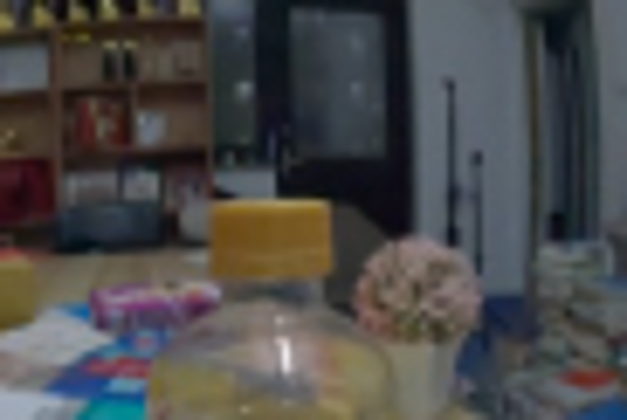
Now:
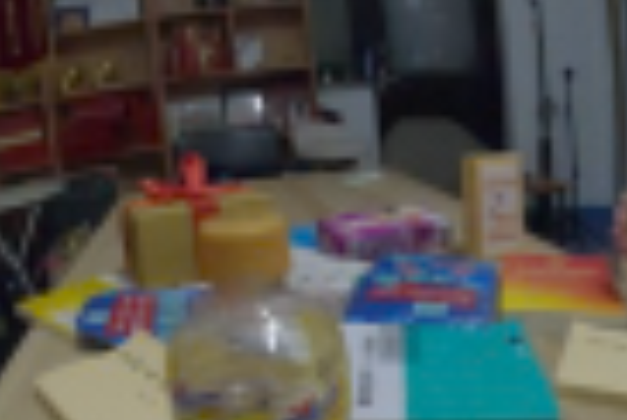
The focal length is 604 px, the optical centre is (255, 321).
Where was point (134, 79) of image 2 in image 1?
[35, 148]
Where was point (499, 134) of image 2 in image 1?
[403, 220]
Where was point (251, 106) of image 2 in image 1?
[147, 183]
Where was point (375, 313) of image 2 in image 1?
[74, 384]
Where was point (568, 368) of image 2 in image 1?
out of view
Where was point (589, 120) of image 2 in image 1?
[500, 208]
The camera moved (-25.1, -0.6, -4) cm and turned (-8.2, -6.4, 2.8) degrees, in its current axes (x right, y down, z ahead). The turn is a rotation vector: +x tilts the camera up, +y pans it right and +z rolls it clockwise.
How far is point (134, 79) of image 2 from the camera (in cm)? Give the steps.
Same point in image 1: (35, 148)
Lens distortion: too large to triangulate
Estimated depth ≈ 299.5 cm
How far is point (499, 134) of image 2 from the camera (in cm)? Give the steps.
Same point in image 1: (403, 220)
Lens distortion: too large to triangulate
Estimated depth ≈ 342.1 cm
